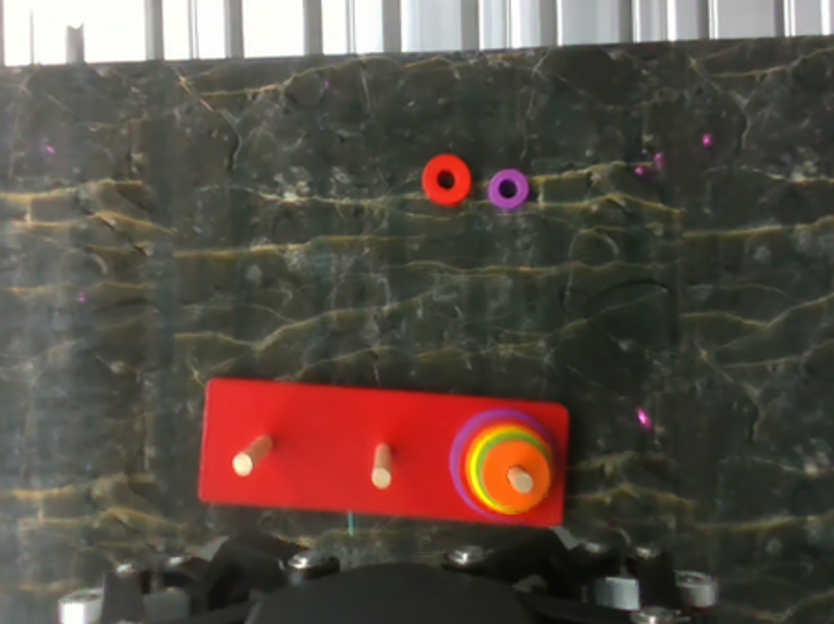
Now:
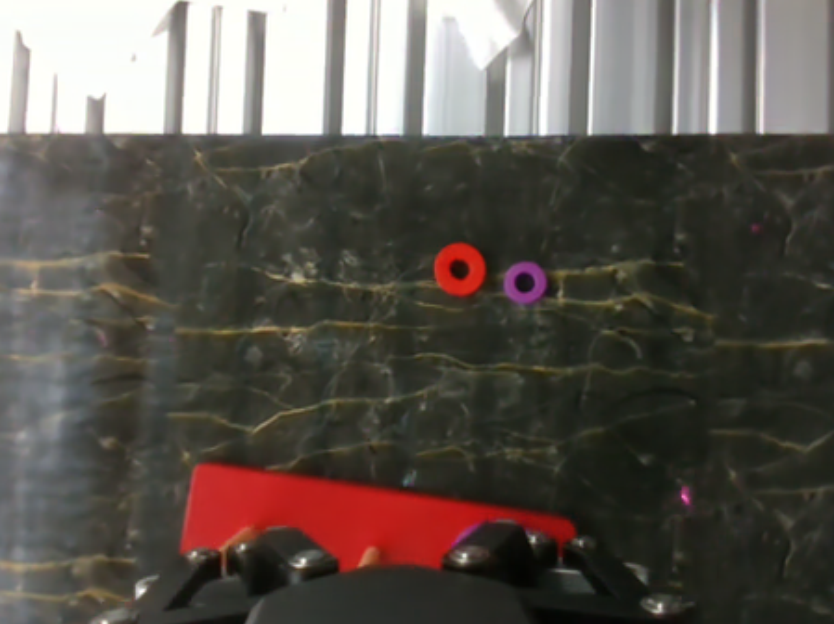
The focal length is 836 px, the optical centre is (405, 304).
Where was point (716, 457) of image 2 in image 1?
[688, 339]
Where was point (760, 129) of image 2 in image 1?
[714, 34]
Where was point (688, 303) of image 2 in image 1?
[657, 200]
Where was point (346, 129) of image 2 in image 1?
[327, 49]
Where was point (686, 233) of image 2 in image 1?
[652, 134]
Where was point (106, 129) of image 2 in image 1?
[87, 58]
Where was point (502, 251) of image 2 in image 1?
[484, 161]
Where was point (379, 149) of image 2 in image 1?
[361, 67]
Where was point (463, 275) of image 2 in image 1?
[449, 185]
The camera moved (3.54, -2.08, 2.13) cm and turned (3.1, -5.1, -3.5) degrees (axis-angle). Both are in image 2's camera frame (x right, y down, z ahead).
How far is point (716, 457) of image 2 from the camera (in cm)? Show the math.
Same point in image 1: (688, 339)
Lens distortion: small
With the camera's turn undone = (688, 339) rotated by (-3.1, 5.1, 3.5) degrees = (771, 407)
Shift in x = 771 - 716 = 55 px
Pixels from centre = 771 - 405 = 366 px
Depth = (focal length * move right - pixels from centre * move ahead) / shift = (836 * 3.54 - 366 * 2.13) / 55 = (2959.44 - 779.58) / 55 = 2179.86 / 55 = 39.6 cm
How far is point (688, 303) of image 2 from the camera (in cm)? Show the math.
Same point in image 1: (657, 200)
Lens distortion: small
With the camera's turn undone = (657, 200) rotated by (-3.1, 5.1, 3.5) degrees = (744, 261)
Shift in x = 744 - 688 = 56 px
Pixels from centre = 744 - 405 = 339 px
Depth = (focal length * move right - pixels from centre * move ahead) / shift = (836 * 3.54 - 339 * 2.13) / 56 = (2959.44 - 722.07) / 56 = 2237.37 / 56 = 40.0 cm
